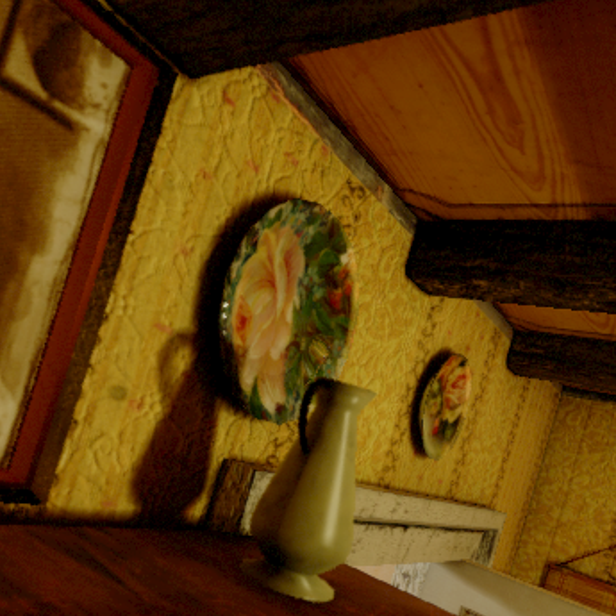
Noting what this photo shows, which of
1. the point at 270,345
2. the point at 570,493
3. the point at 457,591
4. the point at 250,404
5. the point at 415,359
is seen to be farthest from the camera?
the point at 570,493

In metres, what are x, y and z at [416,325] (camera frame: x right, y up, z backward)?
(0.26, -0.05, -1.44)

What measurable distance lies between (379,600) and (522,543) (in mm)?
2135

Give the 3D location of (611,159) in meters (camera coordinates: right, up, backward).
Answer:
(0.46, 0.21, -0.96)

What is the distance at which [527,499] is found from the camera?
8.42 feet

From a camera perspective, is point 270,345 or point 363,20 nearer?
point 363,20

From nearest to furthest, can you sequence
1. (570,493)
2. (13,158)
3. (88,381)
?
(13,158) → (88,381) → (570,493)

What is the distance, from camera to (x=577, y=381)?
6.35ft

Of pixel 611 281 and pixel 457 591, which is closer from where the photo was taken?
pixel 611 281

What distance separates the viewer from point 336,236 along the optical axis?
3.44 feet

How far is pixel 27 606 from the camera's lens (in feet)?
1.32

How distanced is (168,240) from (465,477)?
1.45 meters

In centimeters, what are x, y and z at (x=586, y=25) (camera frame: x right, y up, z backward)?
(31, 31, -73)

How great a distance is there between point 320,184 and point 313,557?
25.8 inches

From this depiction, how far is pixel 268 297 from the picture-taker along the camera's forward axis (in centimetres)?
96

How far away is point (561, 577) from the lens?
94.9 inches

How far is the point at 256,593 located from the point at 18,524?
31 cm

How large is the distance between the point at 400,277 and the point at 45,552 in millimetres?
991

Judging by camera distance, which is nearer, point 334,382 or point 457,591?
point 334,382

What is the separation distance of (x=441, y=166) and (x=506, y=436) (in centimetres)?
137

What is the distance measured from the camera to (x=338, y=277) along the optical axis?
1.08m

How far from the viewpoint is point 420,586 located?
1.93m

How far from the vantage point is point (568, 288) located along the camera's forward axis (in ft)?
3.81
